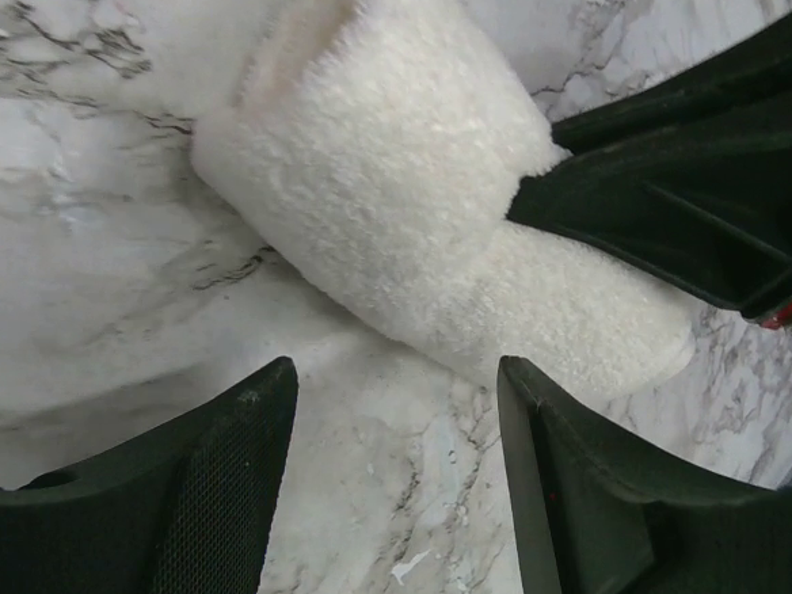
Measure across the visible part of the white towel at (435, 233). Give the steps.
Real size ≈ 6.9 cm
Edges: (356, 313), (546, 122)
Apparent size = √((546 − 356)² + (313 − 122)²) = 269 px
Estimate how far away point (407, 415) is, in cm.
21.1
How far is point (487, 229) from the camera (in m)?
0.152
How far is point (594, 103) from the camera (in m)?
0.285
